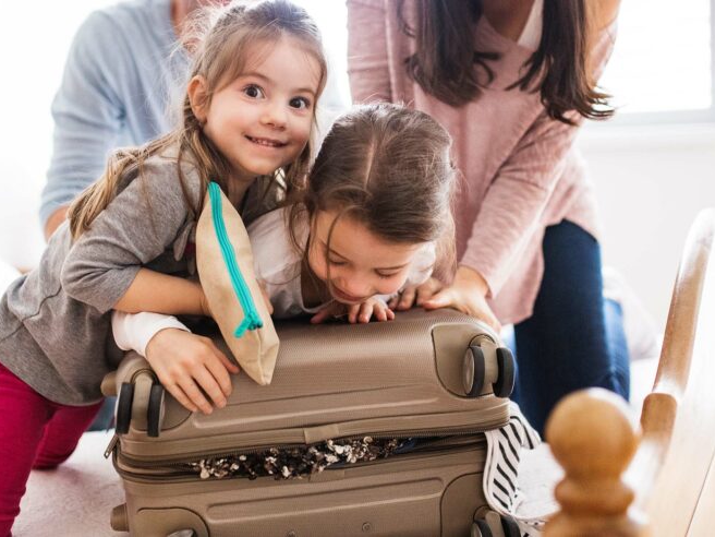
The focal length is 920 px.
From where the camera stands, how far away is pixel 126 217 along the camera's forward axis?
3.44ft

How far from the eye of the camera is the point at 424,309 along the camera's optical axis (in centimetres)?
119

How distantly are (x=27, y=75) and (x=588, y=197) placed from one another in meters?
2.31

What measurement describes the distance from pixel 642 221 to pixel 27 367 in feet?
8.31

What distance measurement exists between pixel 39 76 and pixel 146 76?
1.68m

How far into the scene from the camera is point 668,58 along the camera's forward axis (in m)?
3.33

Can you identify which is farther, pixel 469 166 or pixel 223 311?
pixel 469 166

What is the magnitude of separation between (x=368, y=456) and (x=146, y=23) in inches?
46.4

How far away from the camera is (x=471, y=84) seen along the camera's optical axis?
1475 mm

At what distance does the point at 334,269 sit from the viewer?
3.61ft

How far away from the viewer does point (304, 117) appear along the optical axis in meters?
1.16

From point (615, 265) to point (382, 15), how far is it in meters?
2.06

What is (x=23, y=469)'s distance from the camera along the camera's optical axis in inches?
46.7

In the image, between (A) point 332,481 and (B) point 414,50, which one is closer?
(A) point 332,481

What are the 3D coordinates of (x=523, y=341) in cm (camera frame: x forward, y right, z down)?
(173, 31, 14)

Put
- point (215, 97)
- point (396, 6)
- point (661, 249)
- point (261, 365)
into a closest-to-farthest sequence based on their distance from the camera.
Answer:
point (261, 365), point (215, 97), point (396, 6), point (661, 249)

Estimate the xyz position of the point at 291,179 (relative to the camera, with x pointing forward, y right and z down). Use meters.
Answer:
(1.19, -0.09, -0.12)

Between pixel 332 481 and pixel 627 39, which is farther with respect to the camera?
pixel 627 39

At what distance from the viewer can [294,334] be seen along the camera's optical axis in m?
1.04

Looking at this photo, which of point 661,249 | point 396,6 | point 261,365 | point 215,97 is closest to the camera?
point 261,365

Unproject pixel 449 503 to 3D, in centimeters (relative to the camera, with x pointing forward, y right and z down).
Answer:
(104, 10, 26)

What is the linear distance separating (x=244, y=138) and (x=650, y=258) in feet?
8.04

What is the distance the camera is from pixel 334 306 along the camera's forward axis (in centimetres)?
116
